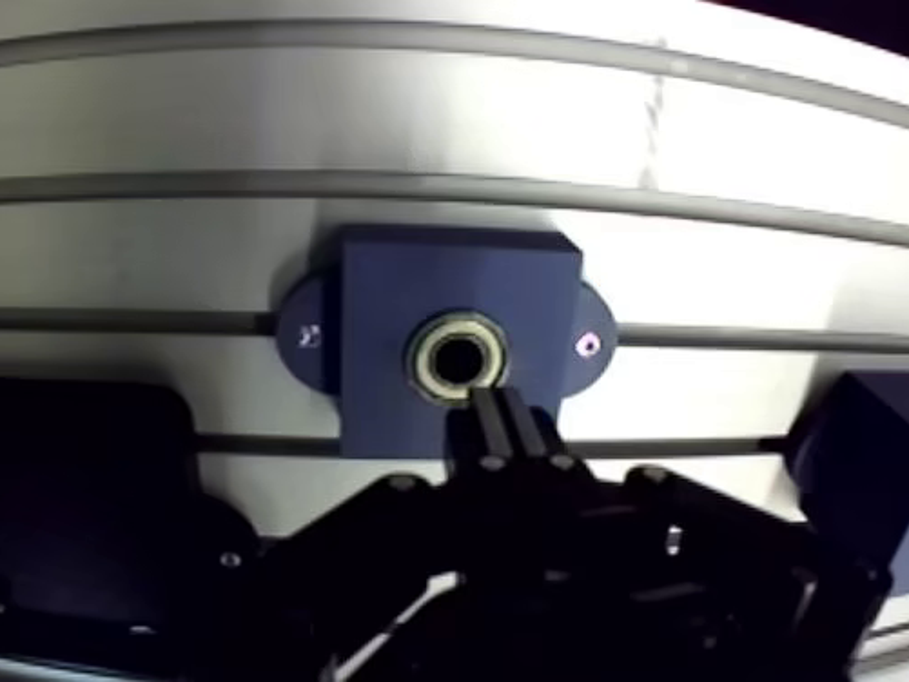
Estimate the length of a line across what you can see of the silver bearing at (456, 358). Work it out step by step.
Real size ≈ 3.2 cm
Endpoints: (409, 358), (507, 358)
Size in pixels = 507 − 409 = 98 px
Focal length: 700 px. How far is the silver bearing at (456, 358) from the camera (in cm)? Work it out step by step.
Depth = focal length × real size / size in pixels = 700 × 3.2 / 98 = 22.9 cm
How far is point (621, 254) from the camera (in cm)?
23.3
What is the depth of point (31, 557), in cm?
27.6
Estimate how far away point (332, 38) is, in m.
0.208
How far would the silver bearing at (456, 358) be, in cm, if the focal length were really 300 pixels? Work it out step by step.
Depth = focal length × real size / size in pixels = 300 × 3.2 / 98 = 9.8 cm
